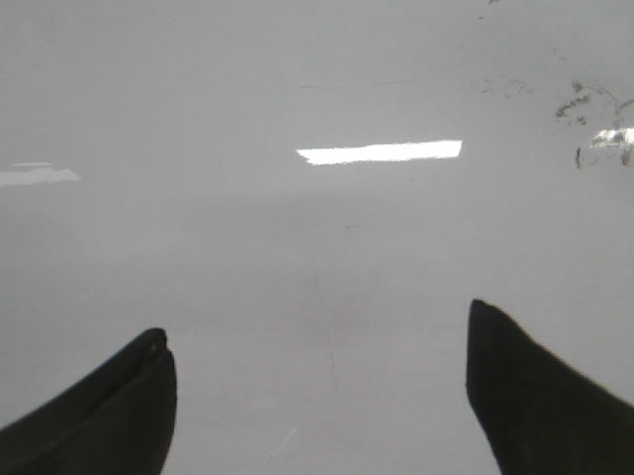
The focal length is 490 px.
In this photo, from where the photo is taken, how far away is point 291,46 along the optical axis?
13.52 inches

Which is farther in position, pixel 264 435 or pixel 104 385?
pixel 264 435

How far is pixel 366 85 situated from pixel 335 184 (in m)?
0.072

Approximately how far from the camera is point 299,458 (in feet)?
1.221

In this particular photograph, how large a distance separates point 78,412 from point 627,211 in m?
0.366

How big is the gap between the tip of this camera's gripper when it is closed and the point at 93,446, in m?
0.054

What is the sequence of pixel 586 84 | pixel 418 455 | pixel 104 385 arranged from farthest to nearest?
pixel 418 455
pixel 586 84
pixel 104 385

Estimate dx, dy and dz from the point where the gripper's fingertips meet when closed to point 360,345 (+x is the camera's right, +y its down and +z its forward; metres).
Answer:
(0.031, 0.056, 0.243)

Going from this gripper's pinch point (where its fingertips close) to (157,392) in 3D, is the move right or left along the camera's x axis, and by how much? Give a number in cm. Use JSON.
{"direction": "left", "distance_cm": 3.6}

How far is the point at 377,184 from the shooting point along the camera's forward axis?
34.7 centimetres

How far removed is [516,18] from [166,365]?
327mm

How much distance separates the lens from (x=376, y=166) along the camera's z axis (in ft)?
1.134

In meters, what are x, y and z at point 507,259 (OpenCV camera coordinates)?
(0.137, 0.024, 0.347)

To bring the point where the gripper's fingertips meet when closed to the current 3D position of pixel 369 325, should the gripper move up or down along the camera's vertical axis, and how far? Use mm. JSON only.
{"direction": "down", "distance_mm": 41}

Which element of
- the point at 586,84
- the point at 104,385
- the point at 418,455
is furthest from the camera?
the point at 418,455

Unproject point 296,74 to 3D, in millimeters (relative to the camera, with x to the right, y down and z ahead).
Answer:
(-12, -107, 345)

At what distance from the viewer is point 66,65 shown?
0.354 meters

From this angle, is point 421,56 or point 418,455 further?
point 418,455

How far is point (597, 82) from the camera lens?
1.088ft

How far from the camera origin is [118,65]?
1.154 ft

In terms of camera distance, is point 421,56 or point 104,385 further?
point 421,56

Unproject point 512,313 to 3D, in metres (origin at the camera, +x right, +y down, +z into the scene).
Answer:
(0.142, 0.062, 0.350)

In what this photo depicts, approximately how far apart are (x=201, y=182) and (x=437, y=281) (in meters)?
0.185

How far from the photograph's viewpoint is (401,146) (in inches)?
13.52

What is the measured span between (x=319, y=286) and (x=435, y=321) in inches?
3.44

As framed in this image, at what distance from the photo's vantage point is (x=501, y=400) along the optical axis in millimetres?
98

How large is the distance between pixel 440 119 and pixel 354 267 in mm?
121
